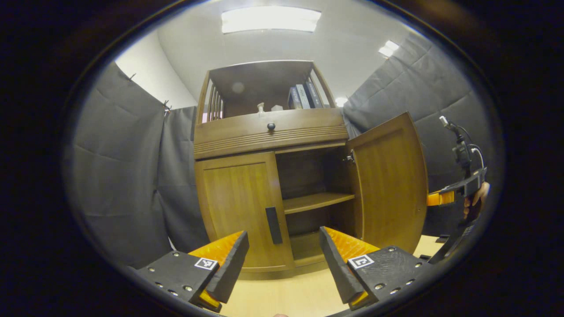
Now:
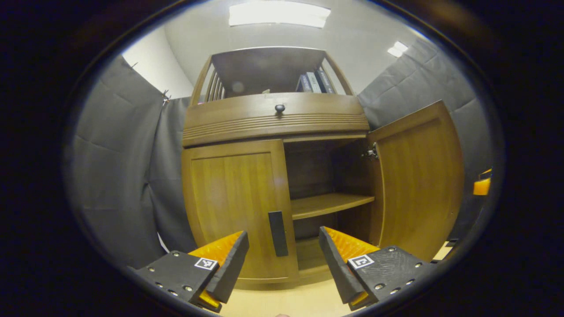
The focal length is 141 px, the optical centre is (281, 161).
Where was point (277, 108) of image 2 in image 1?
[269, 126]
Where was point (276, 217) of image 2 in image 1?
[272, 212]
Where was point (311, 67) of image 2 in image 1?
[301, 77]
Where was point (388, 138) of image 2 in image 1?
[362, 145]
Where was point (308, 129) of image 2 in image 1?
[294, 142]
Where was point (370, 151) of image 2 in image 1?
[348, 157]
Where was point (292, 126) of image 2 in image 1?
[282, 140]
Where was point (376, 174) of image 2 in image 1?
[355, 176]
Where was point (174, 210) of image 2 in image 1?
[183, 213]
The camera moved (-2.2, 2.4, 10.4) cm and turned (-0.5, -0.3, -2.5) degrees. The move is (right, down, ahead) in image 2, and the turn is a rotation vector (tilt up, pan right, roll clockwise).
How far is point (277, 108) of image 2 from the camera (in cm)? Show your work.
Same point in image 1: (269, 126)
Lens distortion: too large to triangulate
Depth by eye: about 35.8 cm
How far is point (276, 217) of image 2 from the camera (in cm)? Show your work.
Same point in image 1: (272, 212)
Lens distortion: too large to triangulate
Depth by eye: about 32.0 cm
